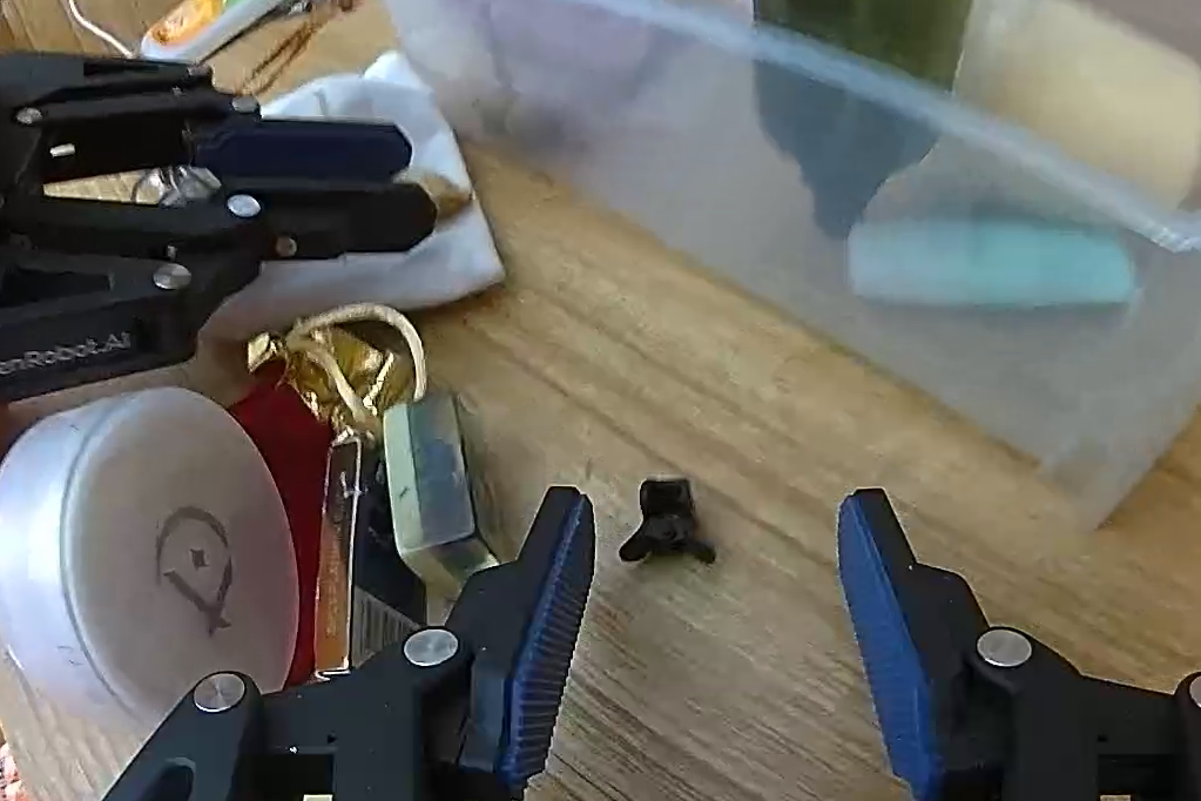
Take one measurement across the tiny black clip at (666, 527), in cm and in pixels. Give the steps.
True span ≈ 1.5 cm
Edges: (666, 556), (667, 476)
Apparent span = sqrt((667 - 666)^2 + (556 - 476)^2) = 80 px
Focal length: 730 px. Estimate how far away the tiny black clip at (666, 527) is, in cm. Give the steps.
Distance from the camera = focal length * true span / apparent span = 730 * 1.5 / 80 = 13.7 cm
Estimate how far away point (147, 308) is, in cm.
10.0
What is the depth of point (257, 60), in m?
0.310
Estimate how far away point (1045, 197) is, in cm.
9.7
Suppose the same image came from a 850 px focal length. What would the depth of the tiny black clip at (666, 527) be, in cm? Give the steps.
Distance from the camera = focal length * true span / apparent span = 850 * 1.5 / 80 = 15.9 cm
